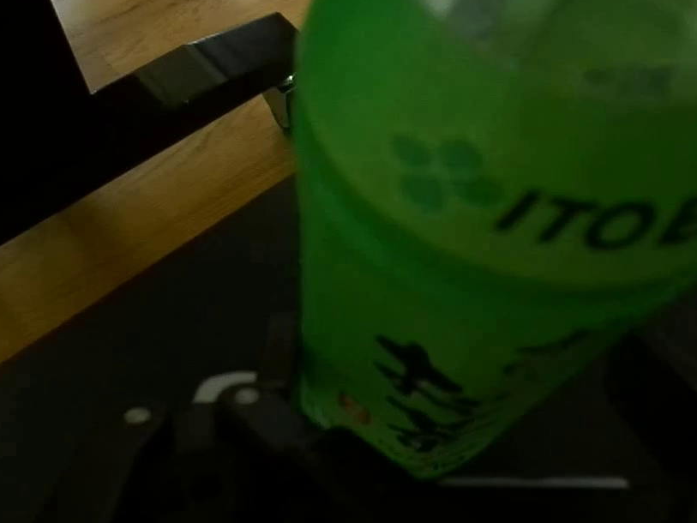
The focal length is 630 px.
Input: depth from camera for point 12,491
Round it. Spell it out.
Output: Twenty centimetres.
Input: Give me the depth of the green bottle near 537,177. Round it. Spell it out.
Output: Seven centimetres.
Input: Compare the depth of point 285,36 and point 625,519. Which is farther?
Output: Point 285,36.
